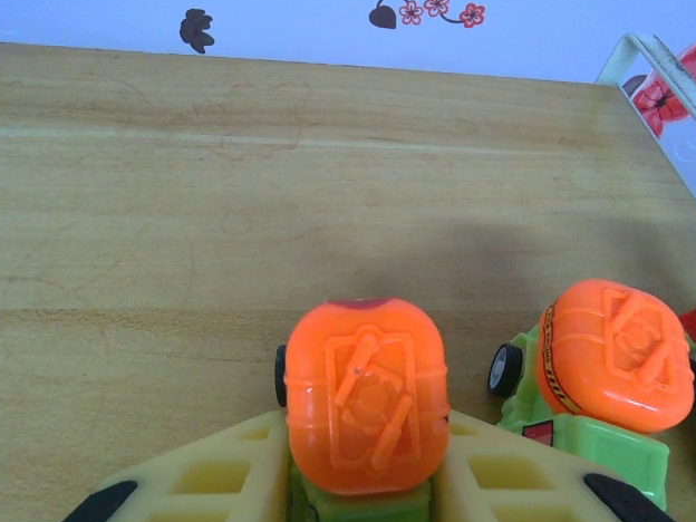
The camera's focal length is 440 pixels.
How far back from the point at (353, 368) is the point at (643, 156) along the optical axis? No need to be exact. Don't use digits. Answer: Eleven centimetres
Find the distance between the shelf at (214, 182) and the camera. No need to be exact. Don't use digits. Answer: Fourteen centimetres
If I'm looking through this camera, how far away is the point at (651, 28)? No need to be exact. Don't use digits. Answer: Thirty-seven centimetres
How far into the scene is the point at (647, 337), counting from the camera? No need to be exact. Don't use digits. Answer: Eight centimetres
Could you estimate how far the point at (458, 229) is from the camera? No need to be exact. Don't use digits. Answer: Fourteen centimetres
